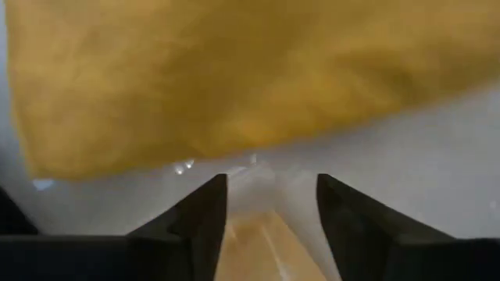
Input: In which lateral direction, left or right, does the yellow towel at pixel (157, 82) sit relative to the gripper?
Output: left
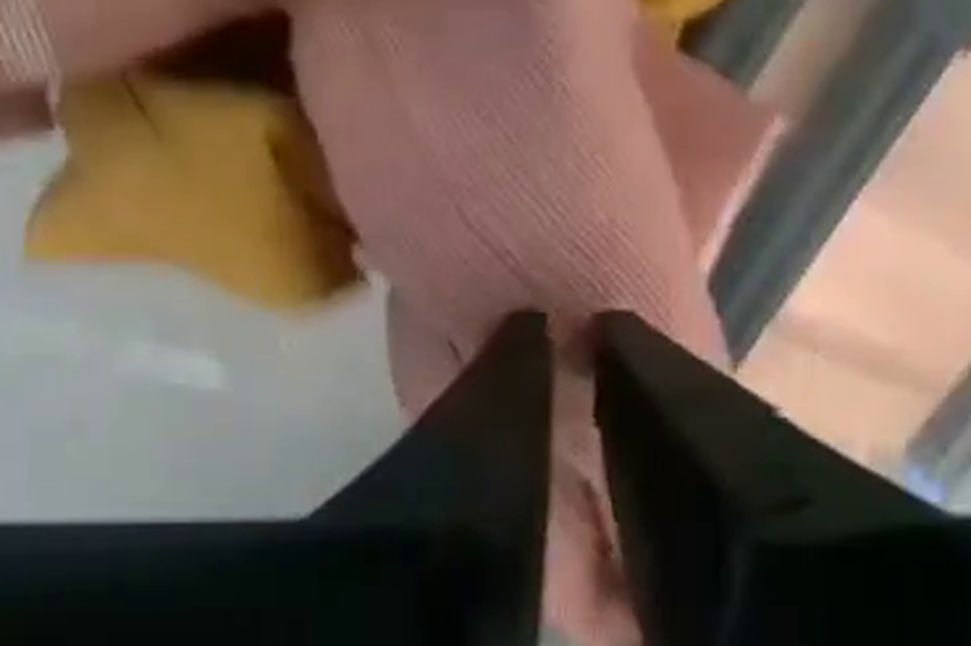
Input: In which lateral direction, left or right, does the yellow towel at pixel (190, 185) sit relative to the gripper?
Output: left
